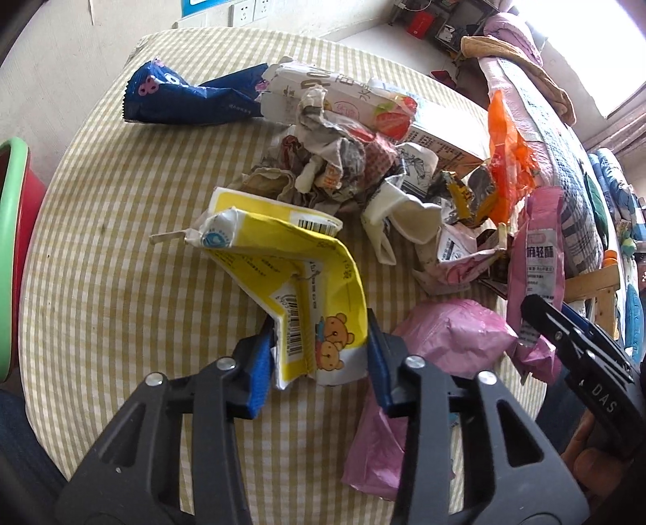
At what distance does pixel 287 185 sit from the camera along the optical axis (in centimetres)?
12.2

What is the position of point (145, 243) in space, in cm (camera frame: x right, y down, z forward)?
(-10.4, -0.6, 12.1)

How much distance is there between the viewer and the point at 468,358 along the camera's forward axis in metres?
0.10

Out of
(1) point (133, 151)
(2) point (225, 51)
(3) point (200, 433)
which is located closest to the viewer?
(3) point (200, 433)

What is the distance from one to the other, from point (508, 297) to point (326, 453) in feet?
0.52

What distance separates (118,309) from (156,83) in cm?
13.3

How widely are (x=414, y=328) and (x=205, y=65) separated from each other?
27.9cm

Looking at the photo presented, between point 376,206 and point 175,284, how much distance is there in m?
0.11

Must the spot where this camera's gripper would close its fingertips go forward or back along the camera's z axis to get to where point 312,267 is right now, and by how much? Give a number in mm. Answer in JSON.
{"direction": "back", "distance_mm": 18}

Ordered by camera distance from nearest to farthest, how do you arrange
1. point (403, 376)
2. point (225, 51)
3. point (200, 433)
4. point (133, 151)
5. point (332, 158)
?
1. point (200, 433)
2. point (403, 376)
3. point (332, 158)
4. point (133, 151)
5. point (225, 51)

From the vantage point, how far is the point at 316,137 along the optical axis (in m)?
0.10

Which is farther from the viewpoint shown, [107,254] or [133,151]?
[133,151]

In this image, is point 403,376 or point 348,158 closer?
point 403,376

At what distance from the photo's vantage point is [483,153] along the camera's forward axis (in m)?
0.24

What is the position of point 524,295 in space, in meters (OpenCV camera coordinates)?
(0.138, 0.028, 0.125)

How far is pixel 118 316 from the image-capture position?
105 millimetres

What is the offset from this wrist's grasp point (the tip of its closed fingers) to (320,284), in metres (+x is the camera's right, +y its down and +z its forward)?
(0.000, -0.021, -0.022)

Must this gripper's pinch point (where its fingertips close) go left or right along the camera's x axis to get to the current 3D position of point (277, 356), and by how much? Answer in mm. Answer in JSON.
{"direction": "left", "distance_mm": 18}

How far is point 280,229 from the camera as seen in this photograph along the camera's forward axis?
0.300 ft

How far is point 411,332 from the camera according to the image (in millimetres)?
126

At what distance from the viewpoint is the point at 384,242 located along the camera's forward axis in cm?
13.5

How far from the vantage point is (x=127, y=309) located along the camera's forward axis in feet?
0.35

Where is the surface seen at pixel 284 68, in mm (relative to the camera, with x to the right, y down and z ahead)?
(-22, -108, 116)

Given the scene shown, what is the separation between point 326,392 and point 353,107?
0.16 meters

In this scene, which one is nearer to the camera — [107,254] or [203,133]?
[107,254]

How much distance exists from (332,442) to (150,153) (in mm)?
224

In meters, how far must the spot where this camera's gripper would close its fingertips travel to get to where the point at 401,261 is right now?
0.07
